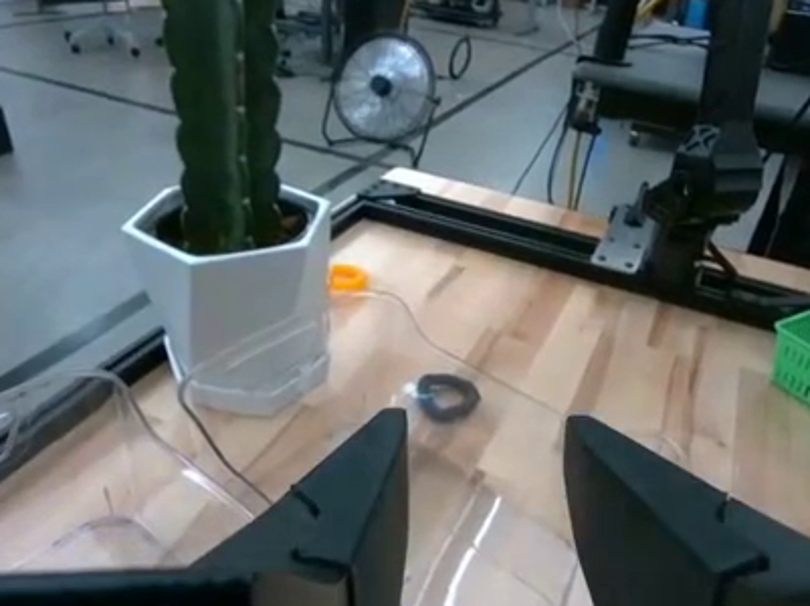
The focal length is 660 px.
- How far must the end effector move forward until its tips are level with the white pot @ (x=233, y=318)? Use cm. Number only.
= 32.5
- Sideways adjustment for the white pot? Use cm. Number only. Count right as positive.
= -15.0
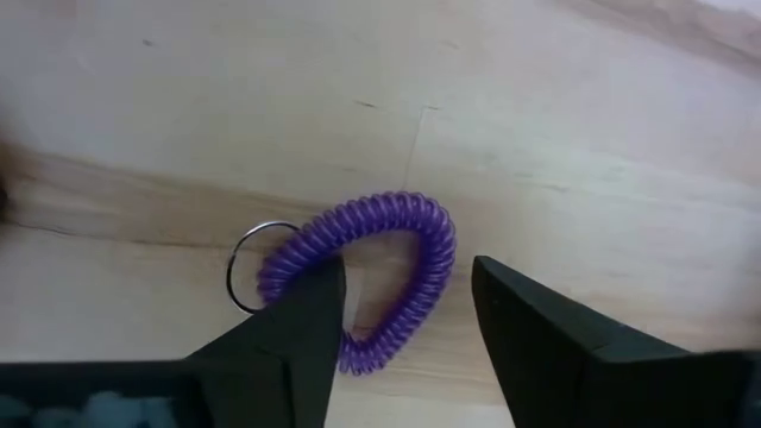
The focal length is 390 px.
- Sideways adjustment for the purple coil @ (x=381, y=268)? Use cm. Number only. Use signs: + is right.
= -1.0
